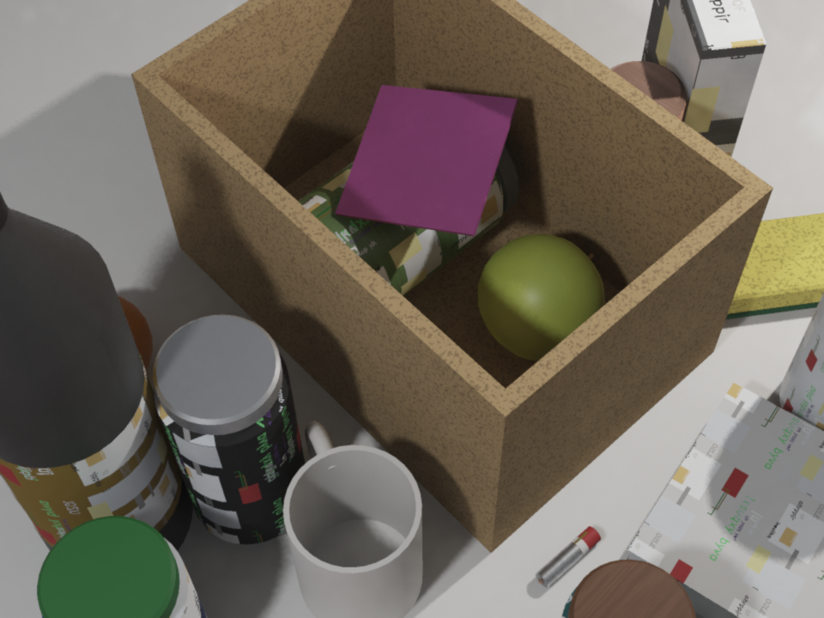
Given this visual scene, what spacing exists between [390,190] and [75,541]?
0.904 ft

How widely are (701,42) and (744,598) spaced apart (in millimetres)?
314

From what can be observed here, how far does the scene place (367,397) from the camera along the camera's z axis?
75.3 cm

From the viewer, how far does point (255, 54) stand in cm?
77.9

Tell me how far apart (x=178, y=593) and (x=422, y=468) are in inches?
7.15

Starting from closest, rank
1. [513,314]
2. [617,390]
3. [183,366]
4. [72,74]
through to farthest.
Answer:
[183,366], [617,390], [513,314], [72,74]

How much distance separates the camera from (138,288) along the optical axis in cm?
85.5

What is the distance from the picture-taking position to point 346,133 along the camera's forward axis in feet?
2.976

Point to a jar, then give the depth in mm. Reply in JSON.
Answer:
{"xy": [230, 424], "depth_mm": 632}

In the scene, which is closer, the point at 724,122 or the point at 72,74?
the point at 724,122

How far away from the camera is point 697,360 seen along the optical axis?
0.806 metres

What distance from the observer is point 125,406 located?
61.5cm

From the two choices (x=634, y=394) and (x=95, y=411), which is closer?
(x=95, y=411)

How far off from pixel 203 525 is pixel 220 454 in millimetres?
121

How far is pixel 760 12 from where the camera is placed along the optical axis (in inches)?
38.81

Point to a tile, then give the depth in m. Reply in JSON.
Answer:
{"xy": [427, 159], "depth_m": 0.764}

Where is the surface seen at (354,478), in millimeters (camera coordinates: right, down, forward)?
(-32, 94, 713)

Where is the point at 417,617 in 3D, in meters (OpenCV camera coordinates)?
(0.003, 0.175, 0.731)

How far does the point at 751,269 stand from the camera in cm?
82.6
